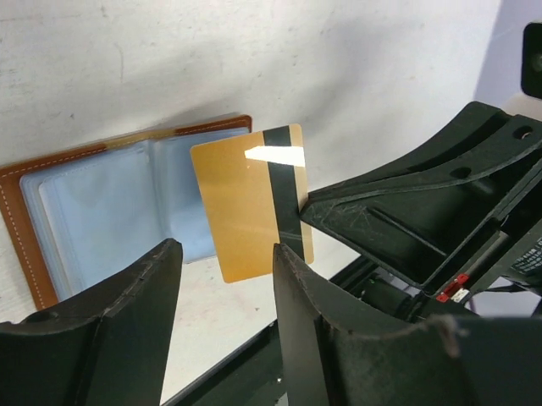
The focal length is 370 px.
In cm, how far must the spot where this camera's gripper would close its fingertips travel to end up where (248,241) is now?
4.8

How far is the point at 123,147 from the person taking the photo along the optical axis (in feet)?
0.670

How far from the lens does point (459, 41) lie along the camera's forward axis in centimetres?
48.6

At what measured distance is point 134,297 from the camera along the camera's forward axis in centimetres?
8.4

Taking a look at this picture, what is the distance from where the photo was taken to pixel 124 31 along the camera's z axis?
0.600 feet

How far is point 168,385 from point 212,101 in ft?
0.819

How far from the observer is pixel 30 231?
0.597 ft

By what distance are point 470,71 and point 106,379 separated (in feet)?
2.032

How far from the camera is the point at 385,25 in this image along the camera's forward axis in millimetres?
353

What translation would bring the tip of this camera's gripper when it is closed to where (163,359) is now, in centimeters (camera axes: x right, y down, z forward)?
(-1.7, 3.3, -3.1)

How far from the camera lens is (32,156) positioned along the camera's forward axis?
171 millimetres

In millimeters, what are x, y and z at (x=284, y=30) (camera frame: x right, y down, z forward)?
(9, -123, 264)

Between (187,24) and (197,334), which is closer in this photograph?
(187,24)

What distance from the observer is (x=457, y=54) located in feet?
1.627

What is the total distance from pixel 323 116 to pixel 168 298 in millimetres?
255

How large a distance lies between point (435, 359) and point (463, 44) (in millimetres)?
564

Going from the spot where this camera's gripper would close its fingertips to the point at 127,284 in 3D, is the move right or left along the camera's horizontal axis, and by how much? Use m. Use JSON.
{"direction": "left", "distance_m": 0.018}

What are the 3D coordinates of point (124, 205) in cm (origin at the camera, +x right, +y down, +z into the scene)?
(-8.6, 0.1, 20.7)

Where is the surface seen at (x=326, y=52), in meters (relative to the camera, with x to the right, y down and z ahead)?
(0.045, -0.123, 0.306)

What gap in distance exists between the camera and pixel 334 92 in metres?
0.334

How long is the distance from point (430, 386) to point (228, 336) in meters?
0.346

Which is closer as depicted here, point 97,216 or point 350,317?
point 350,317

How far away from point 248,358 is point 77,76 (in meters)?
0.334

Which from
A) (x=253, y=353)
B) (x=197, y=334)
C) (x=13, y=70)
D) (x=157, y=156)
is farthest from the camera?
(x=253, y=353)

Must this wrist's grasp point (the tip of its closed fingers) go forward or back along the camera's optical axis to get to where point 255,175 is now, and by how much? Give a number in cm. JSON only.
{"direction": "forward", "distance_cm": 3.6}

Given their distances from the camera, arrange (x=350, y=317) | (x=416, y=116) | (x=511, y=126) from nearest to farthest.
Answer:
(x=350, y=317)
(x=511, y=126)
(x=416, y=116)

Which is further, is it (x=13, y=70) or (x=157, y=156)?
(x=157, y=156)
